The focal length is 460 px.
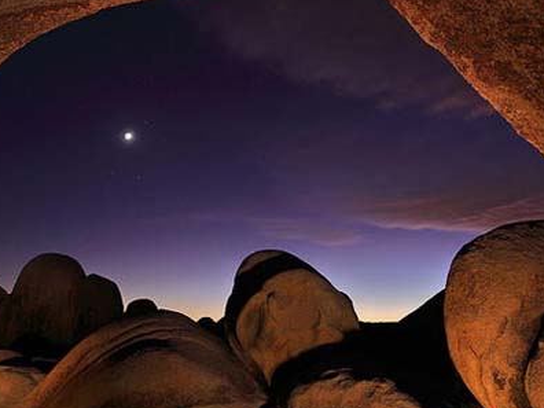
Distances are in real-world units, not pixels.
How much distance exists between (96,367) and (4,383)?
1782mm

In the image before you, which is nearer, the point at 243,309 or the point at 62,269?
the point at 243,309

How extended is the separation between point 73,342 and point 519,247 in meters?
10.3

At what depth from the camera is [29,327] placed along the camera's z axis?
11038 mm

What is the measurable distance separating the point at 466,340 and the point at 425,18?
2494 millimetres

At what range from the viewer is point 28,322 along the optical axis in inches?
436

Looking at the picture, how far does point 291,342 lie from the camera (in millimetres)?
5838

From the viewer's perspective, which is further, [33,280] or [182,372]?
[33,280]

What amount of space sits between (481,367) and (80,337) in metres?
10.00

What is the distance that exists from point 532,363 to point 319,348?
2.87m

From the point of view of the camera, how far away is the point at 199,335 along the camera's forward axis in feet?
19.1

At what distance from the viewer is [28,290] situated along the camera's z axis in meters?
11.3

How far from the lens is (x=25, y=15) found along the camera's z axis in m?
2.88

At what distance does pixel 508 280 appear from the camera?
3676 mm

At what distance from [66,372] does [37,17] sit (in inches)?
172

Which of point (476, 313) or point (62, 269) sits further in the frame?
point (62, 269)

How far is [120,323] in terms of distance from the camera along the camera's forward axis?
6.05 metres

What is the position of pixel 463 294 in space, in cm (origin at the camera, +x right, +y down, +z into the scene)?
(147, 69, 386)

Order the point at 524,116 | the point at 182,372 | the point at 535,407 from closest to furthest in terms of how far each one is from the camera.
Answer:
1. the point at 524,116
2. the point at 535,407
3. the point at 182,372

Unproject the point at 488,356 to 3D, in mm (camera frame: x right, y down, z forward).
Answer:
(1543, 1092, 3634)

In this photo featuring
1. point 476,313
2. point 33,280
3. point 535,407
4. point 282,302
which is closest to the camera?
point 535,407

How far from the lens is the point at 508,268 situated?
371cm

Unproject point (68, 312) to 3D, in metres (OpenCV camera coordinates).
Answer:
(-5.09, 2.68, 11.25)
